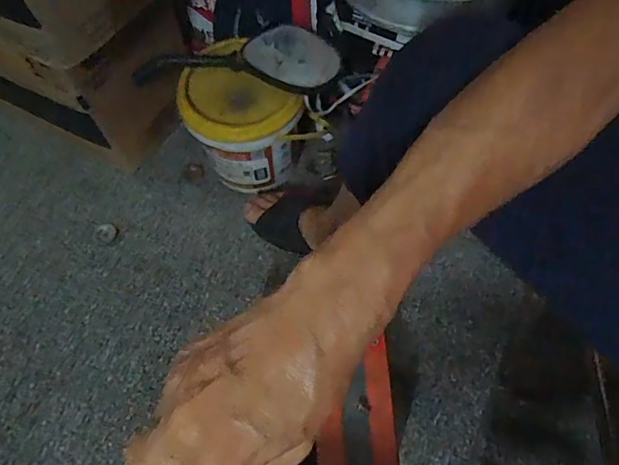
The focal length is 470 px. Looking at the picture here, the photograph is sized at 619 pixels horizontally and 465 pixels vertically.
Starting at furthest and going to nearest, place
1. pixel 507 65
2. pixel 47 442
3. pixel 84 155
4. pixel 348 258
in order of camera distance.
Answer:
pixel 84 155
pixel 47 442
pixel 507 65
pixel 348 258

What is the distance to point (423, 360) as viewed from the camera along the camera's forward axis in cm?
64.1

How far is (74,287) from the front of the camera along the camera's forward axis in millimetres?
686

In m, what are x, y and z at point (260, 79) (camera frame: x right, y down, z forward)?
(-0.068, -0.211, 0.653)

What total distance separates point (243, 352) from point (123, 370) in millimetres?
494

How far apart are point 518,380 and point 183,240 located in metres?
0.514

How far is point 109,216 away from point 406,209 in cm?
62.8

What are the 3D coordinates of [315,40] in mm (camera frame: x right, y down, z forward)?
(8, -253, 620)

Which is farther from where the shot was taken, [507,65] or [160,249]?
[160,249]

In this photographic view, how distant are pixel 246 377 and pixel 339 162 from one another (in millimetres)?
620

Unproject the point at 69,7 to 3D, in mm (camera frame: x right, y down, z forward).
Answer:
(-252, -236, 496)

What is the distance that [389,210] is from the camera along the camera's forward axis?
0.224 metres

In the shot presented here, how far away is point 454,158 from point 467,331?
483 millimetres

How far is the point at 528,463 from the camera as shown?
1.885 feet

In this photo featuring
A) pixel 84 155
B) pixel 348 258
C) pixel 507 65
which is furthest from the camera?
pixel 84 155

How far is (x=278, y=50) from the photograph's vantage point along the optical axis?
0.630 meters

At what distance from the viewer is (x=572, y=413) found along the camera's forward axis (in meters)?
0.590

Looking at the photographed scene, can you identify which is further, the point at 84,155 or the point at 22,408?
the point at 84,155

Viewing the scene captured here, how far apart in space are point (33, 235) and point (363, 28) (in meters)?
0.578

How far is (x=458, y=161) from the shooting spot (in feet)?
0.724

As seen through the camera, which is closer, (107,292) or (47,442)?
(47,442)

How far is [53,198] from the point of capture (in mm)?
741

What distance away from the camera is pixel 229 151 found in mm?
651
